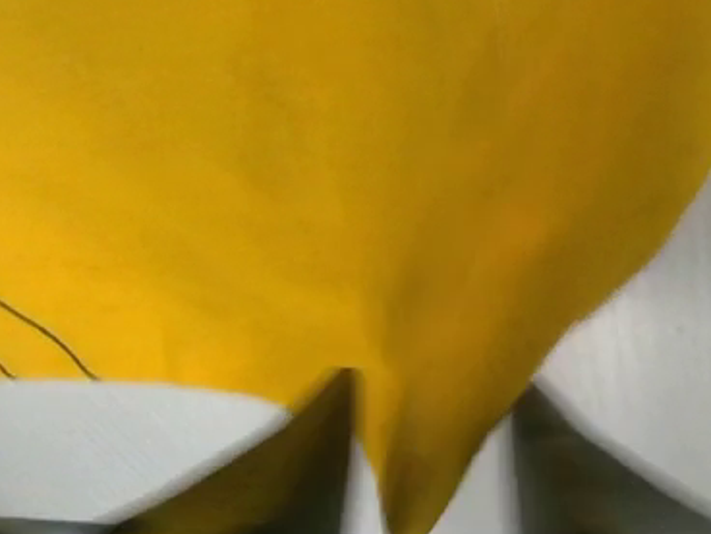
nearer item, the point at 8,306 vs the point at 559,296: point at 559,296
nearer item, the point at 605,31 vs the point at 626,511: point at 626,511
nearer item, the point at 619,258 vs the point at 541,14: point at 541,14
